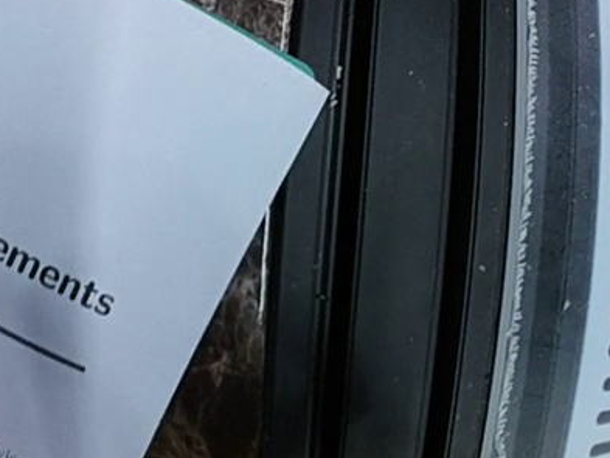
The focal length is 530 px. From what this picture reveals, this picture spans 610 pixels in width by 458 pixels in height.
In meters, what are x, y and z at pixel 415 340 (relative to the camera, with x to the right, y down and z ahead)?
(0.026, 0.027, 0.123)

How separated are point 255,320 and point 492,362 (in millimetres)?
63

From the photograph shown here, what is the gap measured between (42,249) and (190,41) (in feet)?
0.172

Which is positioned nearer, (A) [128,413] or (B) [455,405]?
(A) [128,413]

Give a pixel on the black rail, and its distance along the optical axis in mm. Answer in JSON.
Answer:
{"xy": [382, 278], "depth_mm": 121}

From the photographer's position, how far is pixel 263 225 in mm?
114

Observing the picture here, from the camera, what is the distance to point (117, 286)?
0.104 m

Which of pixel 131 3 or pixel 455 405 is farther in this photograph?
pixel 455 405

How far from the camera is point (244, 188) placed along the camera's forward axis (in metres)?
0.111

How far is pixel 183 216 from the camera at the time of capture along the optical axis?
10.8 cm

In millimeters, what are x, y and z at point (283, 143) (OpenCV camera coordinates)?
(-5, -18, 113)

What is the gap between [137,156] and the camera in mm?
105

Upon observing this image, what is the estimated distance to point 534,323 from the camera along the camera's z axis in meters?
0.129

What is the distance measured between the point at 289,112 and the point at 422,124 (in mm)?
32

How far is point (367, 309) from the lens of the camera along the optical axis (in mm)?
120

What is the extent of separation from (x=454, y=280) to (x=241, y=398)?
5.8 centimetres

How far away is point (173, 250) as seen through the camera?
0.107m

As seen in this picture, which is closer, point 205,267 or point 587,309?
point 205,267
